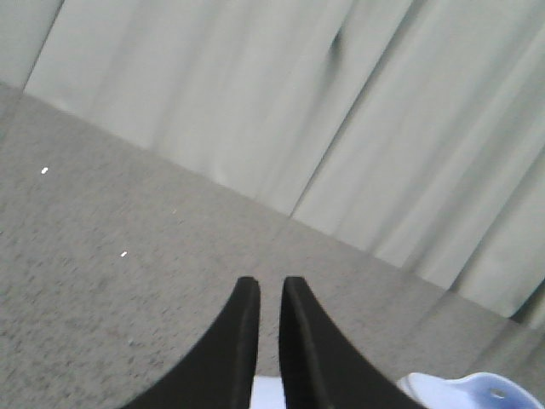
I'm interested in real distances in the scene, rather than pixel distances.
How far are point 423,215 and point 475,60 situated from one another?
0.911 ft

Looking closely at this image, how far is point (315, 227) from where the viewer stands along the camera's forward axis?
0.742 m

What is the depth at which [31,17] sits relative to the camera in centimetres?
53.8

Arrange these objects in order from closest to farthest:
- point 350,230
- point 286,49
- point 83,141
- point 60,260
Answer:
point 60,260 → point 83,141 → point 286,49 → point 350,230

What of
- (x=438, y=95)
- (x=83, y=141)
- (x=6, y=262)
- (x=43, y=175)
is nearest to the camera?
(x=6, y=262)

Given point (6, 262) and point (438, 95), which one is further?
point (438, 95)

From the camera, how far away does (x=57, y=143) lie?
0.495 m

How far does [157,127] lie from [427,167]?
47.3cm

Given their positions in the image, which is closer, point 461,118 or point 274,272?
point 274,272

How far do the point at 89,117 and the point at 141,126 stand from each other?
70mm

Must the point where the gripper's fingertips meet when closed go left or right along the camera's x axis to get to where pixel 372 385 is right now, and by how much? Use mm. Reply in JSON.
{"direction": "right", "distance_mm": 16}

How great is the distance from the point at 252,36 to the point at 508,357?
0.649 m

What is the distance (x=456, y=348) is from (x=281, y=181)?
1.174 feet

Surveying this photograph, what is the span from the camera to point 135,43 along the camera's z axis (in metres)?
0.567

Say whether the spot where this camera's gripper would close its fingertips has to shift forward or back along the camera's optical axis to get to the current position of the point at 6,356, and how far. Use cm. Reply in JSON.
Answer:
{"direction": "forward", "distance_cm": 12.1}

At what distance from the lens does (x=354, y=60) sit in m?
0.642

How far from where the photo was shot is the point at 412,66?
2.145 feet

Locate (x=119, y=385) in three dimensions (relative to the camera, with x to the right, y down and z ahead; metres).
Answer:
(-0.094, 0.121, 0.260)

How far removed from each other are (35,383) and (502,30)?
772mm

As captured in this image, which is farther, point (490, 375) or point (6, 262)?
point (490, 375)

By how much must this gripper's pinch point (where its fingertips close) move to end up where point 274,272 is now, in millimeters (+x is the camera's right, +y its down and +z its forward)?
(2, 69, 389)

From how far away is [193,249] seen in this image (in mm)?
450

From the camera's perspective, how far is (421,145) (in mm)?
747

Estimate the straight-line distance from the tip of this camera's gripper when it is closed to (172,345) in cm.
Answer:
22.5

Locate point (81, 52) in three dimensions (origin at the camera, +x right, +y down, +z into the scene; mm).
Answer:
(-254, -179, 561)

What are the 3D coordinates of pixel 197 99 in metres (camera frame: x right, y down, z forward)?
(-0.114, -0.134, 0.641)

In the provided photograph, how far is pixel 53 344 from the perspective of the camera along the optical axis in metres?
0.260
